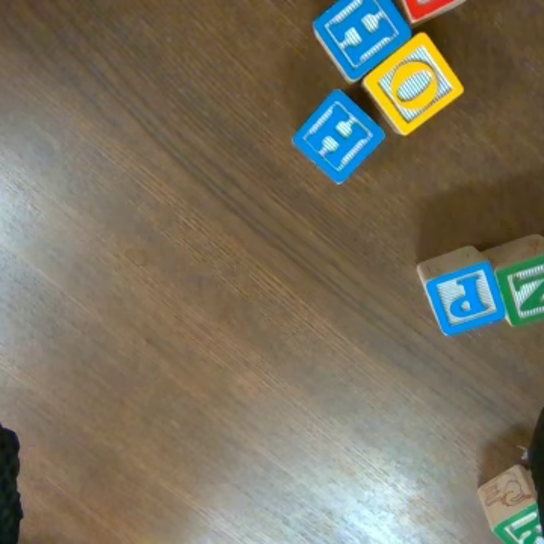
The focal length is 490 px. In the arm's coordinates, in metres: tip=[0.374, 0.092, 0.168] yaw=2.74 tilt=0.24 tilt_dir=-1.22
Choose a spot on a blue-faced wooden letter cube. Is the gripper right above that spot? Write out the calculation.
Blue-faced wooden letter cube: at (337, 138)
Going straight down, the gripper lands at: (311, 245)
Offset right in the image ~ 0.011 m
Offset up in the image ~ 0.057 m
Image right, in the arm's axes = (cos(yaw), sin(yaw)) = (cos(2.74), sin(2.74)) = (-0.920, 0.391)
Image up, in the arm's axes = (-sin(yaw), cos(yaw)) = (-0.391, -0.920)
Move = offset right * image right + offset up * image up = 0.011 * (-0.920, 0.391) + 0.057 * (-0.391, -0.920) = (-0.032, -0.048) m
Target = tip + move = (0.374, 0.092) + (-0.032, -0.048) = (0.342, 0.044) m
Distance to move = sqrt((-0.032)**2 + (-0.048)**2) = 0.058 m
Lined up (within 0.02 m)? 0.058 >= 0.02, so no
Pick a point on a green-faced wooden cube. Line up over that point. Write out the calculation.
Green-faced wooden cube: at (528, 262)
Going straight down, the gripper lands at: (311, 245)
Offset right in the image ~ 0.098 m
Offset up in the image ~ 0.005 m (as if seen from straight overhead; perspective puts the point's pixel below the landing spot)
Image right, in the arm's axes = (cos(yaw), sin(yaw)) = (cos(2.74), sin(2.74)) = (-0.920, 0.391)
Image up, in the arm's axes = (-sin(yaw), cos(yaw)) = (-0.391, -0.920)
Move = offset right * image right + offset up * image up = 0.098 * (-0.920, 0.391) + 0.005 * (-0.391, -0.920) = (-0.092, 0.034) m
Target = tip + move = (0.374, 0.092) + (-0.092, 0.034) = (0.282, 0.126) m
Distance to move = sqrt((-0.092)**2 + 0.034**2) = 0.098 m
Lined up to begin with (within 0.02 m)? 0.098 >= 0.02, so no
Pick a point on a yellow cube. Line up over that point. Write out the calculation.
Yellow cube: at (414, 85)
Going straight down, the gripper lands at: (311, 245)
Offset right in the image ~ 0.042 m
Offset up in the image ~ 0.079 m
Image right, in the arm's axes = (cos(yaw), sin(yaw)) = (cos(2.74), sin(2.74)) = (-0.920, 0.391)
Image up, in the arm's axes = (-sin(yaw), cos(yaw)) = (-0.391, -0.920)
Move = offset right * image right + offset up * image up = 0.042 * (-0.920, 0.391) + 0.079 * (-0.391, -0.920) = (-0.070, -0.056) m
Target = tip + move = (0.374, 0.092) + (-0.070, -0.056) = (0.304, 0.036) m
Distance to move = sqrt((-0.070)**2 + (-0.056)**2) = 0.090 m
Lined up to begin with (within 0.02 m)? 0.090 >= 0.02, so no
